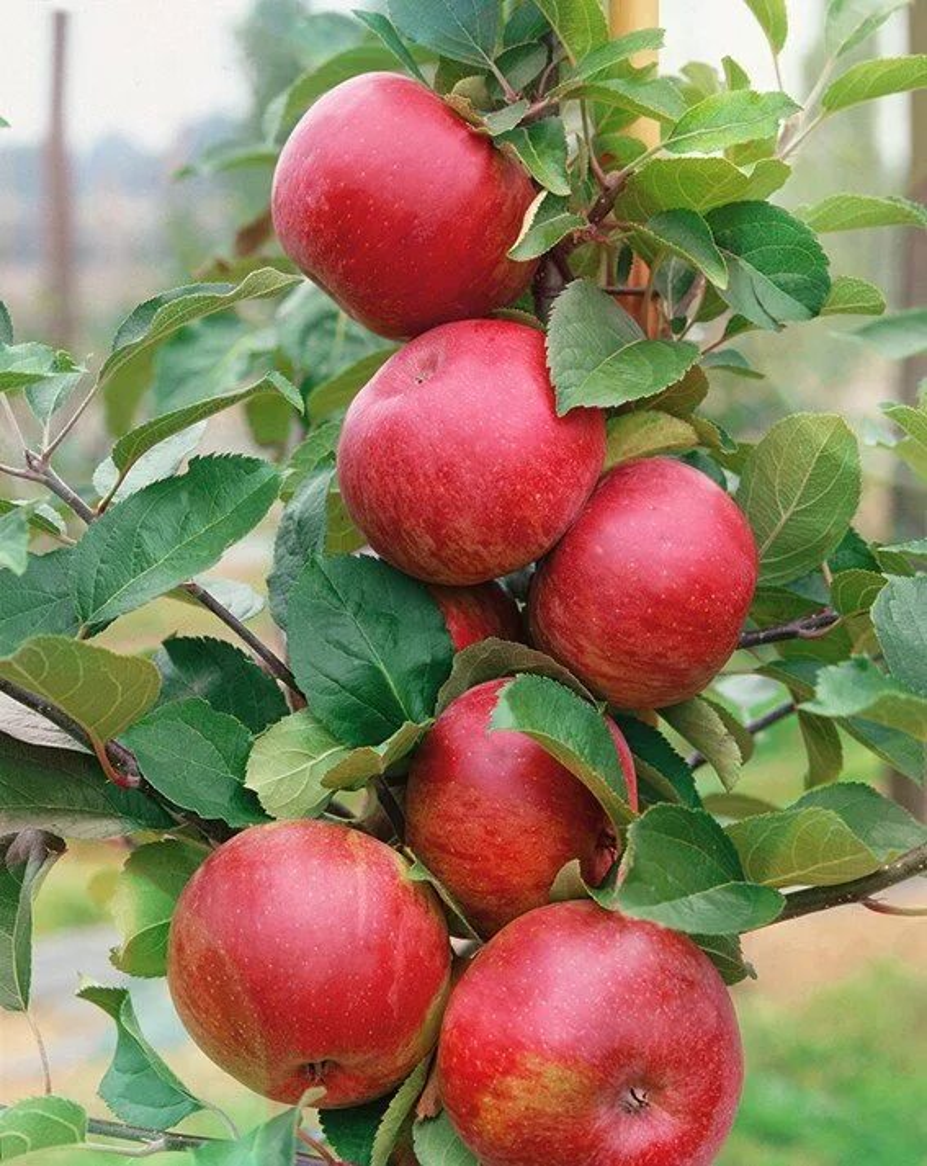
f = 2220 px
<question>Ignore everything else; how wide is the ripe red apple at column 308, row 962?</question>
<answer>0.077 metres</answer>
